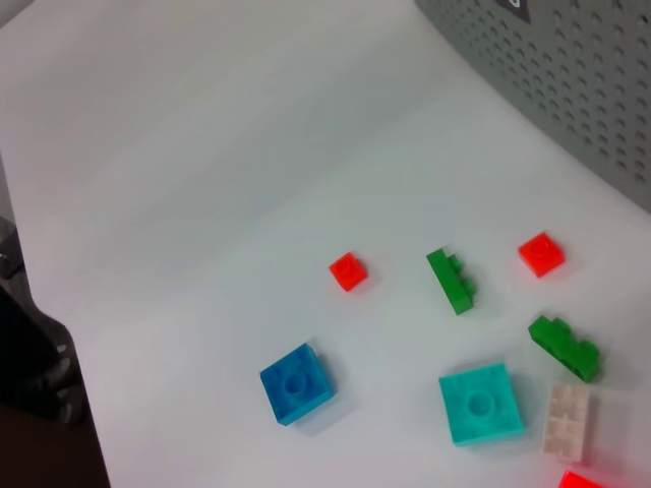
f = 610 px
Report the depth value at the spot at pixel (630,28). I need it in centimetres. about 20.4cm
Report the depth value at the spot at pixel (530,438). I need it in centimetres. about 27.7cm
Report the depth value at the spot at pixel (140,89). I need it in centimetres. about 52.2cm
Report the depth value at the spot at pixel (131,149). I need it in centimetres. about 49.0cm
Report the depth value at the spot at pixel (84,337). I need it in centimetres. about 42.0cm
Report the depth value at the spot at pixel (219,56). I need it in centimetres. about 49.8cm
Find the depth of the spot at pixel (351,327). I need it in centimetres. about 33.8cm
